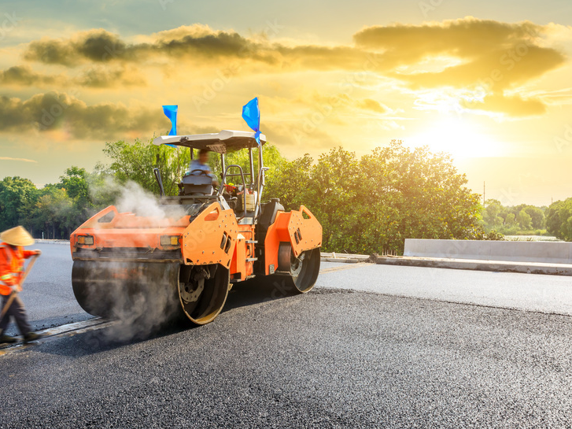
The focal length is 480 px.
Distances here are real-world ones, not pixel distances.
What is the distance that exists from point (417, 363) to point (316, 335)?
127cm

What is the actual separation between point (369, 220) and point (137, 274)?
16631 mm

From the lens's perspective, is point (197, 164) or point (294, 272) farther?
point (294, 272)

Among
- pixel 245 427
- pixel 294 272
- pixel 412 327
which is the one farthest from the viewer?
pixel 294 272

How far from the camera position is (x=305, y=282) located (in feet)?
27.6

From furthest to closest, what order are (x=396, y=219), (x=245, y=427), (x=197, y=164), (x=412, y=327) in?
(x=396, y=219), (x=197, y=164), (x=412, y=327), (x=245, y=427)

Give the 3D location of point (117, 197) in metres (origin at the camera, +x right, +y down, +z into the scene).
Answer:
(-2.28, -0.22, 6.52)

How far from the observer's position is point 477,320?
6.13 meters

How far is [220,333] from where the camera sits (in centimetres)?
541

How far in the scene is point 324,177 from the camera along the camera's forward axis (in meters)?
22.2

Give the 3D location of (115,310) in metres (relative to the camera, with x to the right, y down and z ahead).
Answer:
(-2.05, 1.16, 5.77)

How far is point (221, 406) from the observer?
3.35m

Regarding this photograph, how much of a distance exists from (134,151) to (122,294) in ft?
92.3

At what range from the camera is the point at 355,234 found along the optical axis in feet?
70.4

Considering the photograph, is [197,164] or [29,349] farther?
[197,164]

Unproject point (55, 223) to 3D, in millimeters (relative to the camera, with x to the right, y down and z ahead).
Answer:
(-30079, 1246, 62779)

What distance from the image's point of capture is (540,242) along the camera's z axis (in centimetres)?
1341

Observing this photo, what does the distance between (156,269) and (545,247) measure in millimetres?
11824

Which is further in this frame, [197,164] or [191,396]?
[197,164]

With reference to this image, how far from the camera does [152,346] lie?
4878mm

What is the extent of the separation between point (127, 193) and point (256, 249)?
6.53 feet

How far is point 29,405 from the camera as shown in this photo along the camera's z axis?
339 cm

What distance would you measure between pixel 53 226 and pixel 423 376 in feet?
217
